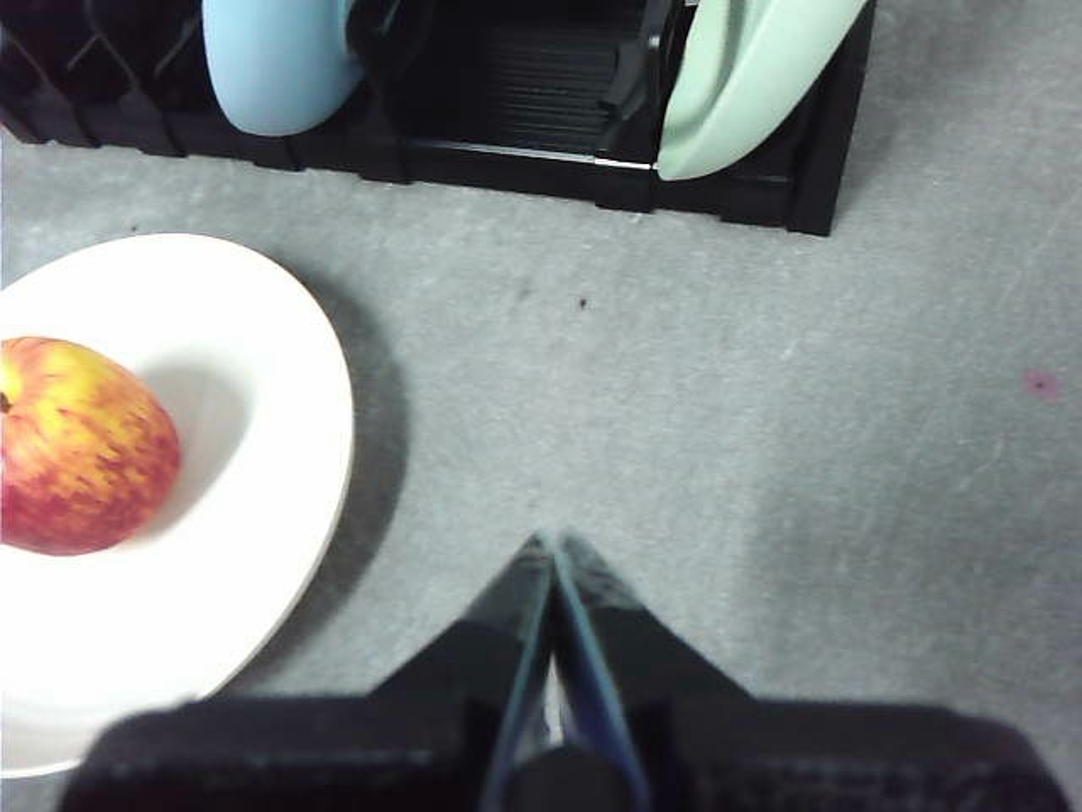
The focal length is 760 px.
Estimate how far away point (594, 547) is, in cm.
25.8
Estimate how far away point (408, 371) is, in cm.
30.0
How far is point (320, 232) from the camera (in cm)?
33.7
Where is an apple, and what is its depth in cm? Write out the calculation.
Pixel: (78, 447)
Opposite edges: (91, 349), (91, 552)
Span in the image = 552 - 349 = 203 px
Physical span: about 6.8 cm
Distance from the camera = focal length * physical span / span in the image = 760 * 6.8 / 203 = 25.5 cm
